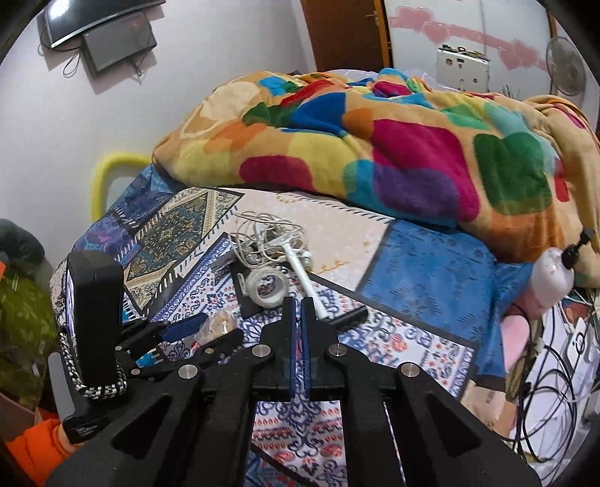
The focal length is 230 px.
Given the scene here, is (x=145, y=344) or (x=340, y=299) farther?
(x=340, y=299)

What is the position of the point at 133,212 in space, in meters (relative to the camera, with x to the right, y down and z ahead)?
(-0.383, -0.086, 0.457)

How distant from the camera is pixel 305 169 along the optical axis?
1.152ft

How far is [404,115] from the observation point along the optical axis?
287 millimetres

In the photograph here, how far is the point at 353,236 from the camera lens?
0.259 metres

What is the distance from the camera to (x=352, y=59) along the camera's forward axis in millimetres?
1824

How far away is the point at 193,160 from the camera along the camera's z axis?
46.3cm

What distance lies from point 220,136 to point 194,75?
120.3cm

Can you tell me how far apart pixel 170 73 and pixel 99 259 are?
4.972ft

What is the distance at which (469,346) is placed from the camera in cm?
15.1

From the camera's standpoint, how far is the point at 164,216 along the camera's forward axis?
0.400 meters

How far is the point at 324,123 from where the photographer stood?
37.2 centimetres

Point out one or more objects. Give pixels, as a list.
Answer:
- dark screen (113, 41)

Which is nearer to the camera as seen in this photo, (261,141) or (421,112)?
(421,112)

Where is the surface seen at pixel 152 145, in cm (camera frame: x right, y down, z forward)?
(-81.7, -59.3, 106.8)

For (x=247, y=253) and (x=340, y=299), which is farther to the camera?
(x=247, y=253)

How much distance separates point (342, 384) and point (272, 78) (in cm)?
78.6

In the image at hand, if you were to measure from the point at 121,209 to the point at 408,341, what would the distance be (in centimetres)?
62.9
